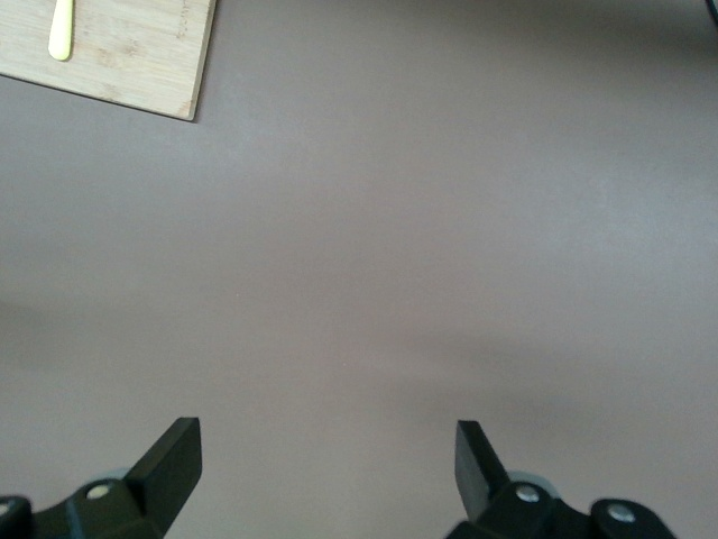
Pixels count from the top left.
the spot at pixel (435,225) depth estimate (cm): 56.6
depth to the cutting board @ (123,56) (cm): 52.5
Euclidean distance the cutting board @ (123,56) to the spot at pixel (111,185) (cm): 15.8
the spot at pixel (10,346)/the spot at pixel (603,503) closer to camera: spot at pixel (603,503)
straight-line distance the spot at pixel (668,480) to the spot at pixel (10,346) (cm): 93.1
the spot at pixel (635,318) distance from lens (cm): 58.4
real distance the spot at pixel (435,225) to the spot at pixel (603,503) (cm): 48.2
